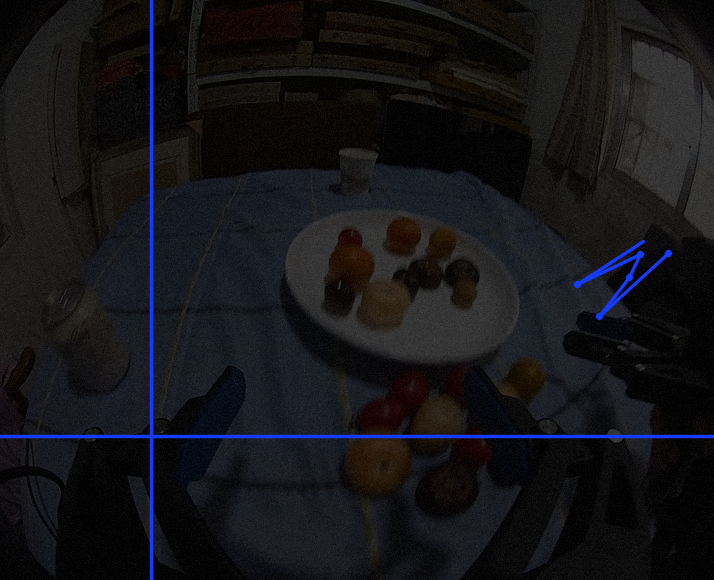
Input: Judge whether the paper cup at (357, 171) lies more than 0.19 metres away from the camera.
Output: yes
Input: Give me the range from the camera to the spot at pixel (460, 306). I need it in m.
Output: ~0.285 metres
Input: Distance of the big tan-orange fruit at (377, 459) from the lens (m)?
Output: ~0.142 metres
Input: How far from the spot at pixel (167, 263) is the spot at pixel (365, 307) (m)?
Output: ~0.268 metres
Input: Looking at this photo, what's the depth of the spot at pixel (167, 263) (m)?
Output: ~0.302 metres
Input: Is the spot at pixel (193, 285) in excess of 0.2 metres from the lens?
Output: yes
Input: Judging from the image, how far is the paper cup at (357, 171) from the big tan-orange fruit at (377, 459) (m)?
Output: ~0.455 metres
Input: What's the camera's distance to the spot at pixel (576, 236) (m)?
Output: ~1.190 metres
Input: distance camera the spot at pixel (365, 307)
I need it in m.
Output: ~0.240 metres
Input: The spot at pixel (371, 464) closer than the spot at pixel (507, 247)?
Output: yes
